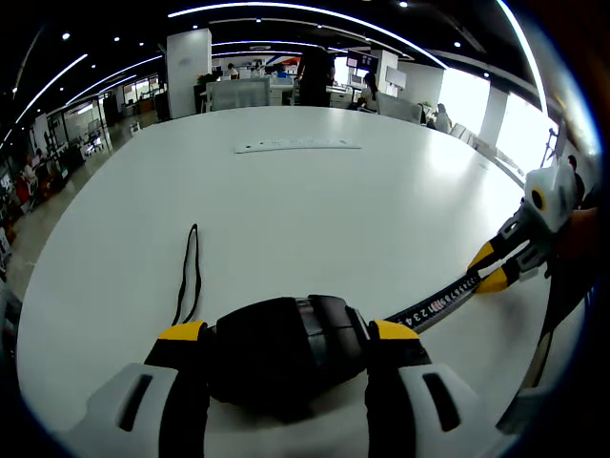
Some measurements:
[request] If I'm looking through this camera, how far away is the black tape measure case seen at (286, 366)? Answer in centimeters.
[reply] Looks like 6.1 centimeters.
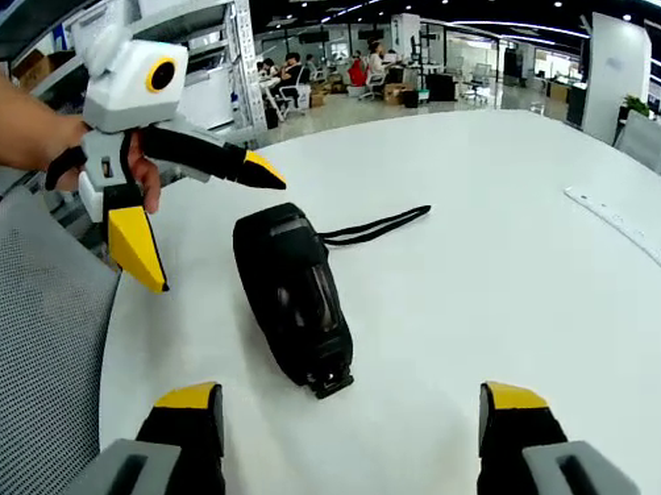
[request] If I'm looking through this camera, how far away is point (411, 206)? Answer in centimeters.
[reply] Looks like 28.6 centimeters.
